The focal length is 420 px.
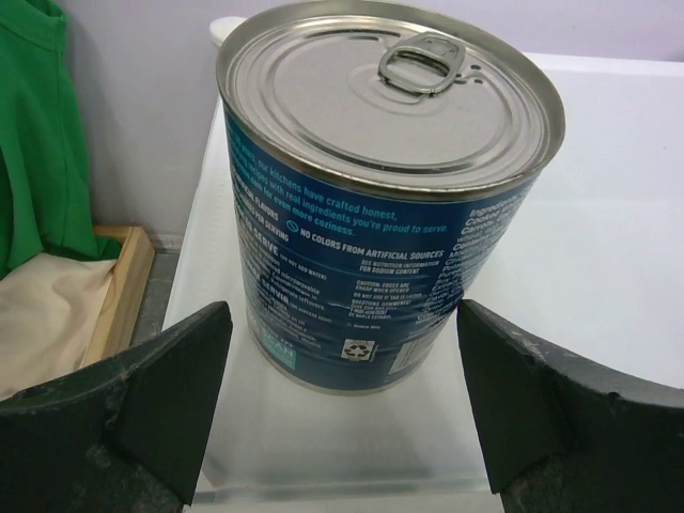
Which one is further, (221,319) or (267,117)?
(221,319)

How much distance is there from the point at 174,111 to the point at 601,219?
381 mm

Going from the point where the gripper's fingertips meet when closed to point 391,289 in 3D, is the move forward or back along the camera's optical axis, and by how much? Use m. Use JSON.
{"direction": "back", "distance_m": 0.045}

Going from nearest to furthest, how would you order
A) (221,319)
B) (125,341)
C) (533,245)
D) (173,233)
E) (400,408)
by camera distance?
(221,319) < (400,408) < (533,245) < (125,341) < (173,233)

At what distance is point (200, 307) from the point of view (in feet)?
0.574

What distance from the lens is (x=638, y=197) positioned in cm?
24.6

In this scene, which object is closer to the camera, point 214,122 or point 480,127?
point 480,127

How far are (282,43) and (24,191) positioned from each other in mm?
367

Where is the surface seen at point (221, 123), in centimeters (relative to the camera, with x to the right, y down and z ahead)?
(-7.5, -7.8, 24.6)

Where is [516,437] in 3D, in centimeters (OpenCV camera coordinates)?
(3.9, 4.2, 9.6)

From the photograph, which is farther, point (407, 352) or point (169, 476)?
point (407, 352)

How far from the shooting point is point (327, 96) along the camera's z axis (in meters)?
0.096

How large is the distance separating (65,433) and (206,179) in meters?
0.173

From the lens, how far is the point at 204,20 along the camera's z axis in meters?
0.342

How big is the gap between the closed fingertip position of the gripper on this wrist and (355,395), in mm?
37

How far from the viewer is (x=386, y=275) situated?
0.099m

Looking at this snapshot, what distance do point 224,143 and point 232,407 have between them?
0.149 meters

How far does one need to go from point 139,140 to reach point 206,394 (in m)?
0.397

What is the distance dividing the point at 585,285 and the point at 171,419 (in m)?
0.192

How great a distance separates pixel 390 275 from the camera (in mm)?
99

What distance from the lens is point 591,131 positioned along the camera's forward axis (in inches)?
10.98

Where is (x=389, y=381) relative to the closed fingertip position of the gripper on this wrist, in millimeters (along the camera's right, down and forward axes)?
(18, 28, 8)

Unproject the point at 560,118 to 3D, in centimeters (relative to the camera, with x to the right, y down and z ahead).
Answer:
(5.1, -3.3, 10.0)

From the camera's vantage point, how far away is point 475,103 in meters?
0.102

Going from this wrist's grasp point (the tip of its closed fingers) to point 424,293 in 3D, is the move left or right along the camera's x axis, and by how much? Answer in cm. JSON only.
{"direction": "right", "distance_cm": 2.2}

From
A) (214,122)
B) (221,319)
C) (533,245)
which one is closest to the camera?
(221,319)

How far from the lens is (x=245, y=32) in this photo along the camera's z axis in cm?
10.4
